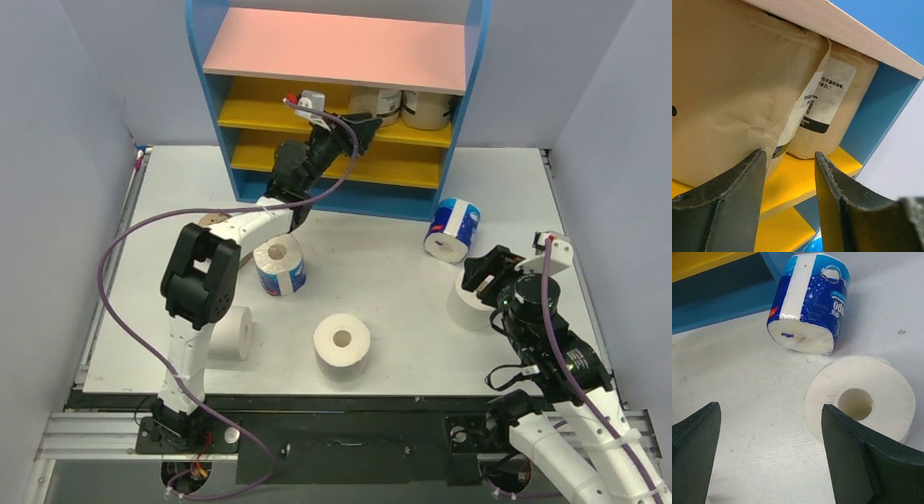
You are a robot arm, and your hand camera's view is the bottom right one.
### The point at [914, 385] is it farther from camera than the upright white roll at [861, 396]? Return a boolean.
true

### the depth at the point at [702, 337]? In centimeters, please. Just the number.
51.0

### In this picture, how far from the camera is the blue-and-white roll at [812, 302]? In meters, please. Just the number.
0.326

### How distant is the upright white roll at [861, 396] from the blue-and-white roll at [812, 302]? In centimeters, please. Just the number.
13.5

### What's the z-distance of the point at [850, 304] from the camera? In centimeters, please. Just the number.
42.8

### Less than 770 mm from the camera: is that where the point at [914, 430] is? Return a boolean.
true

